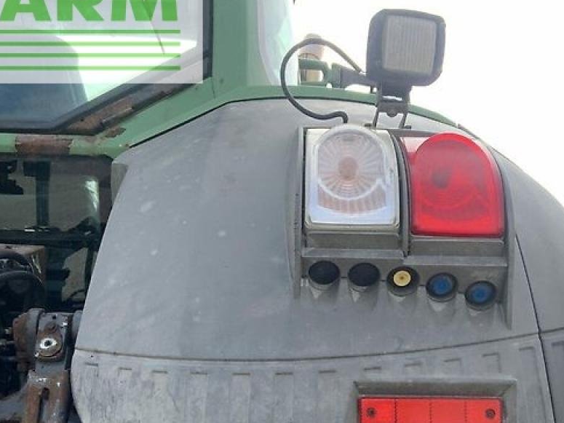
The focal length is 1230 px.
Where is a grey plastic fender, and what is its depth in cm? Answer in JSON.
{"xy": [311, 353], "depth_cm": 148.3}
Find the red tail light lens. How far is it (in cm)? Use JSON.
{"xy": [431, 412], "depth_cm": 148.9}
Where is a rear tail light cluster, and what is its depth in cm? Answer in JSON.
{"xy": [379, 212], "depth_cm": 150.9}
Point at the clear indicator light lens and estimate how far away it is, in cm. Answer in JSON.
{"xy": [351, 180], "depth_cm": 153.6}
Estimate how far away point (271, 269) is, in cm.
153.7
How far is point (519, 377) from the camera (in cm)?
151.6
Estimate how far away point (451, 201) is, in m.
1.53
